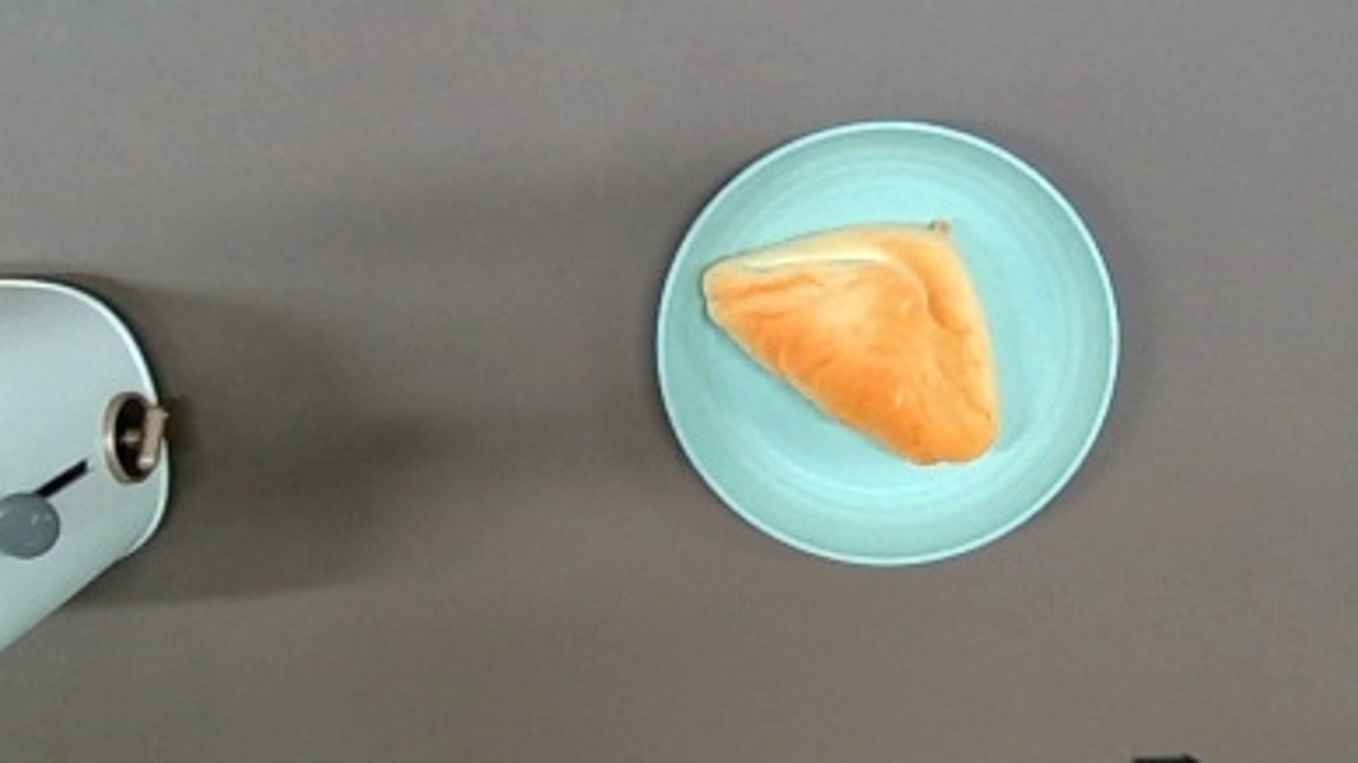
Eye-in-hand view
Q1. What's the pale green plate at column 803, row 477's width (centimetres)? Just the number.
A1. 20.0

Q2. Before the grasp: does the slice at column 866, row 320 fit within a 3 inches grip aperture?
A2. no

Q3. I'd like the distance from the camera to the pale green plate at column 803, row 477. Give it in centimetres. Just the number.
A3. 60.8

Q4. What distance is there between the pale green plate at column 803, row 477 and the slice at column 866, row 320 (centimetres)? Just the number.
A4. 9.0

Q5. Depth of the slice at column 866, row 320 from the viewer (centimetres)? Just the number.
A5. 56.1

